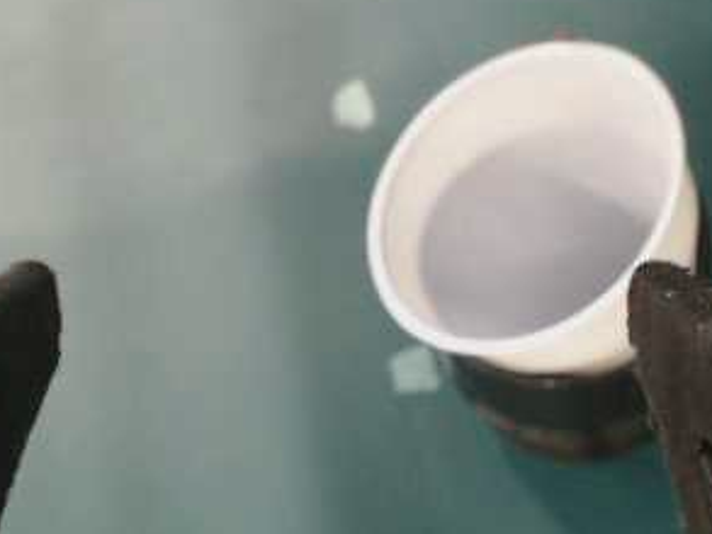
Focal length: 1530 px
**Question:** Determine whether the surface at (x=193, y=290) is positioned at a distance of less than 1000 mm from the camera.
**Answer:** yes

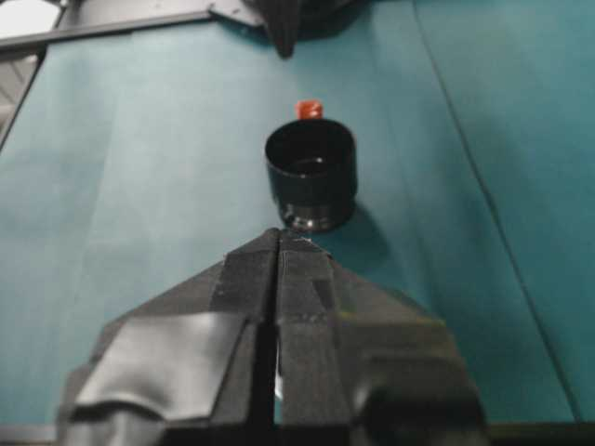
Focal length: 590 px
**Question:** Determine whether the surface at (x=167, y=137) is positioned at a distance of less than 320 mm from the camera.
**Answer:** no

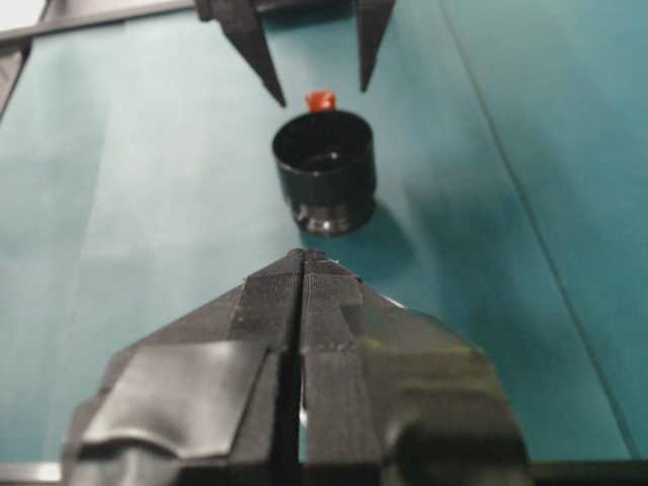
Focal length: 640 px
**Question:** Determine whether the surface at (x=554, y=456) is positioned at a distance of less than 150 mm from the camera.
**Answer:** no

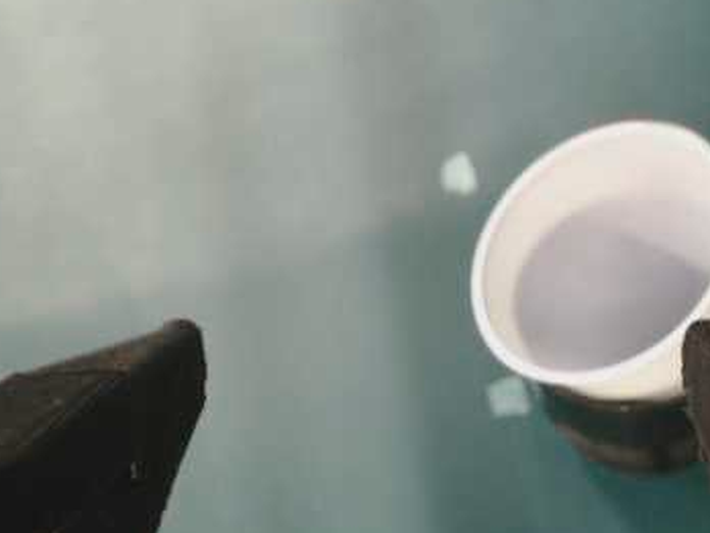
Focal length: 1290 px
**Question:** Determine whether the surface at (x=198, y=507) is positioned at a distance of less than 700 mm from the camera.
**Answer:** yes

